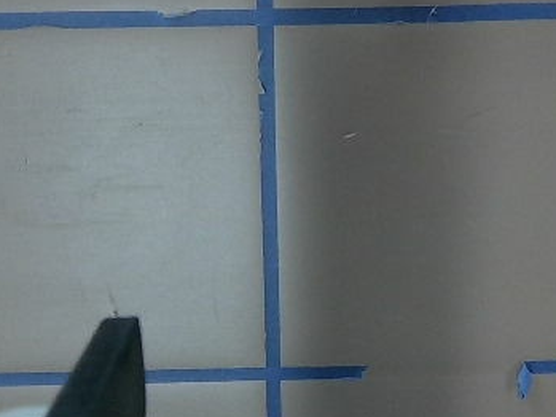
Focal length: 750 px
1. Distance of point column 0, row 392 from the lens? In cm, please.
51.7
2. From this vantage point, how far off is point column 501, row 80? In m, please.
0.442
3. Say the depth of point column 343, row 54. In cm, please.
44.0
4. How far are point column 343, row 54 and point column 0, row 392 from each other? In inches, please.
12.6
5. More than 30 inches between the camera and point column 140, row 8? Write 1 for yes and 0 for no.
0
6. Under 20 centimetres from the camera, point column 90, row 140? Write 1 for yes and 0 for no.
0
